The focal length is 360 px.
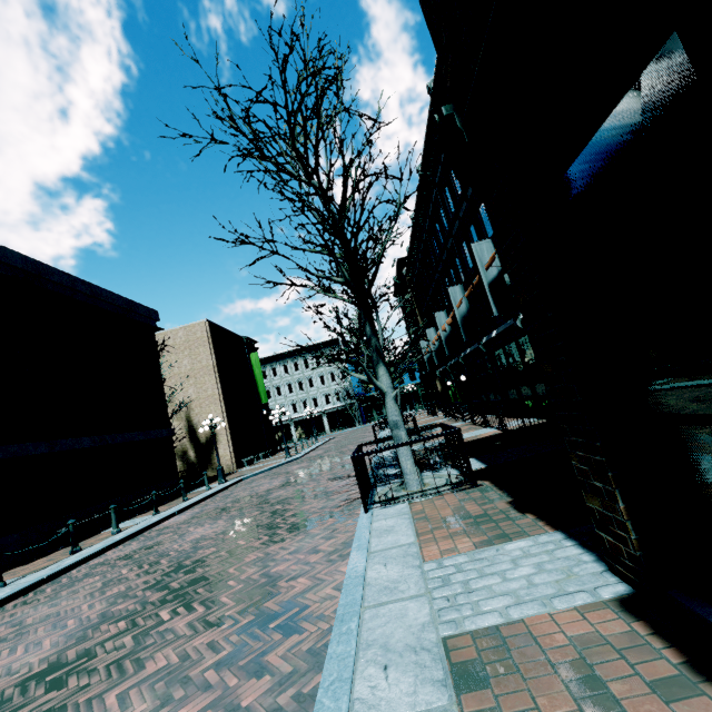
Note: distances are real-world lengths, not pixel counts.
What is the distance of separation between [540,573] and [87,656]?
500 cm

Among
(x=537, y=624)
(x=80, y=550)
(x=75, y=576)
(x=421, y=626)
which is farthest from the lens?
(x=80, y=550)

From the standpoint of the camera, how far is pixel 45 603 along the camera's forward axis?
6.45 meters

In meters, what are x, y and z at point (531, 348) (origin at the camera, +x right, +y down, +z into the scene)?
(6.53, -0.27, 13.27)

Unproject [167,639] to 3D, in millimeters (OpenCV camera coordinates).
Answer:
(-2106, 3163, 3977)

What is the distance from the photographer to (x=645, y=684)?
6.25ft

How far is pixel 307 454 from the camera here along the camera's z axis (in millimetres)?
25219

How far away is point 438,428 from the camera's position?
17.8m

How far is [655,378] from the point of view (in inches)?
89.7

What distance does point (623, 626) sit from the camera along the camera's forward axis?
2.32 m

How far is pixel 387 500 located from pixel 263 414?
1195 inches

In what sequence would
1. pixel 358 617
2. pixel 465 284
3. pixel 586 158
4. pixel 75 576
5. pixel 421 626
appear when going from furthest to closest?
pixel 465 284, pixel 75 576, pixel 358 617, pixel 421 626, pixel 586 158

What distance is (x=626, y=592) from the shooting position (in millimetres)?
2600

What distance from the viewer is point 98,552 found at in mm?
9312

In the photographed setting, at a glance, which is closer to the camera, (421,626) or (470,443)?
(421,626)

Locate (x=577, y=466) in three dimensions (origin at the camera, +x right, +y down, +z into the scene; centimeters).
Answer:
(184, 92, 295)

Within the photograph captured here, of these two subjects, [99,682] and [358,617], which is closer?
[358,617]

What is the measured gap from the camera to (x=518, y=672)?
7.20 ft

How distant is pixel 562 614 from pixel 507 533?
1.58 meters

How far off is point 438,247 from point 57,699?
73.2ft

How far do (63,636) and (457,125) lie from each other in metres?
7.66

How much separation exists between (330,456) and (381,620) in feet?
55.0

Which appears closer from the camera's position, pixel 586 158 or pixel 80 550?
pixel 586 158
